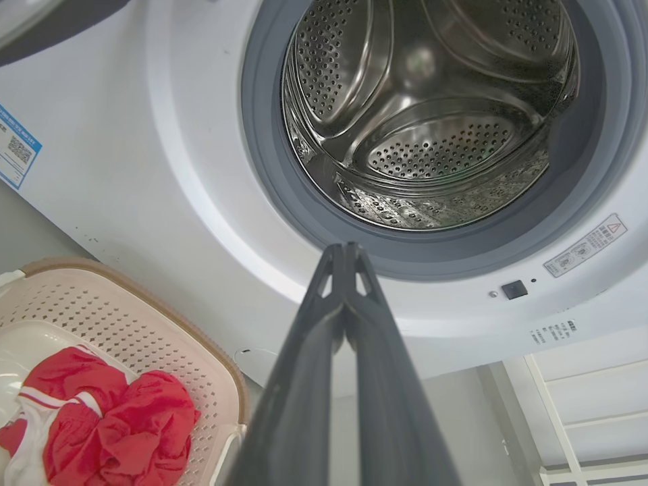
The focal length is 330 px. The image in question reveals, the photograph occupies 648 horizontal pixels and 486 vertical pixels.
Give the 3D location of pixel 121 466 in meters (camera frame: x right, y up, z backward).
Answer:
(-0.186, -0.205, -0.316)

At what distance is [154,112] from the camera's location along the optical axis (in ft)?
1.055

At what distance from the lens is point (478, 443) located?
4.181 ft

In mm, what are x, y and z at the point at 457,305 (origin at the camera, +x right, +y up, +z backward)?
(162, -77, -397)

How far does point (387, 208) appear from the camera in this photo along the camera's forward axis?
0.704 metres

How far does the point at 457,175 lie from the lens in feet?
2.322

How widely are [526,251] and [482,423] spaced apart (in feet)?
4.548

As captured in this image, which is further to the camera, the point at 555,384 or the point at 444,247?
the point at 555,384

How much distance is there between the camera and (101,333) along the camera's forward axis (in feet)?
1.435

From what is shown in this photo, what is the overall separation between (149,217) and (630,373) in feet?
7.472

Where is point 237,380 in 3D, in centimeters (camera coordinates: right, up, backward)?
(-11.0, -17.6, -43.8)

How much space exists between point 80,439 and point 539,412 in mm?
2117

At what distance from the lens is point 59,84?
32.8cm

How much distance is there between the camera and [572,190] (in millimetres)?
281

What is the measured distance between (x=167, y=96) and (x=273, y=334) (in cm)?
32.7

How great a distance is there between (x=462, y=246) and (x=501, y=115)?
1.283ft

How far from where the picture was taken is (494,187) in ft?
2.105

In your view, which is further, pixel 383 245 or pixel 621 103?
pixel 383 245

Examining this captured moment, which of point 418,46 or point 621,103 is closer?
point 621,103

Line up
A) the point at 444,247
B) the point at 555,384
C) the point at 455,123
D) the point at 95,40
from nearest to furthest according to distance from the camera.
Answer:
1. the point at 95,40
2. the point at 444,247
3. the point at 455,123
4. the point at 555,384

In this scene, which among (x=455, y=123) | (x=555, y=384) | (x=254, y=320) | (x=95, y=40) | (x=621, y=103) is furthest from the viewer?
(x=555, y=384)

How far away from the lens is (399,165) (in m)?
0.716

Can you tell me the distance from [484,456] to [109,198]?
1.546m
